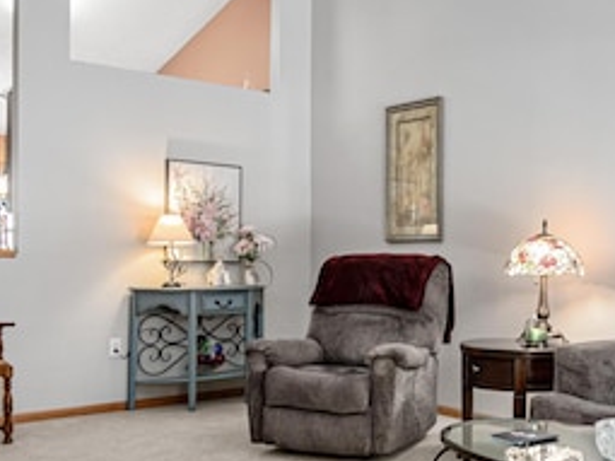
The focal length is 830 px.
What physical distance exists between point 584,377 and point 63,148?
11.9 feet

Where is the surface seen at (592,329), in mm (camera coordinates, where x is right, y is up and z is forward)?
(1507, -523, 4220)

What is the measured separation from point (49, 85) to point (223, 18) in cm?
246

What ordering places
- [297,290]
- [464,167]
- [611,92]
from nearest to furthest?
[611,92]
[464,167]
[297,290]

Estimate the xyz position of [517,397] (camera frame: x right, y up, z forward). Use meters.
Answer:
(0.98, -0.78, 3.77)

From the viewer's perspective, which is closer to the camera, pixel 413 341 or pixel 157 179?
pixel 413 341

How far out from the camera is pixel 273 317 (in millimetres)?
6220

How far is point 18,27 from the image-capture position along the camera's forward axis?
5358 mm

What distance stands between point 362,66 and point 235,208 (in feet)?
4.44

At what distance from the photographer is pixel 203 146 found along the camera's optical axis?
19.8ft

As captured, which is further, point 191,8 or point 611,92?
point 191,8

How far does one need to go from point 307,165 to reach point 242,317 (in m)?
1.23

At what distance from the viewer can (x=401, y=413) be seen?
405 cm

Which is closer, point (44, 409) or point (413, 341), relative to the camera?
point (413, 341)

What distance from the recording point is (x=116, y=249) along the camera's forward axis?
5.68m

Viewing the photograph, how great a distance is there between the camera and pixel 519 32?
4.73 m

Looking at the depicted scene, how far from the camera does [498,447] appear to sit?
2.37m

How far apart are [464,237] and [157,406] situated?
2.35m

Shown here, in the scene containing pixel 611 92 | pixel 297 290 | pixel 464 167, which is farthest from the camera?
pixel 297 290

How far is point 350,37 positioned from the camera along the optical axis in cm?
600

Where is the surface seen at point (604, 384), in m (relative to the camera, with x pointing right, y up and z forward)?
(1.18, -0.61, 3.15)

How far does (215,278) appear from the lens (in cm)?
591

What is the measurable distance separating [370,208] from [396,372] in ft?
6.63
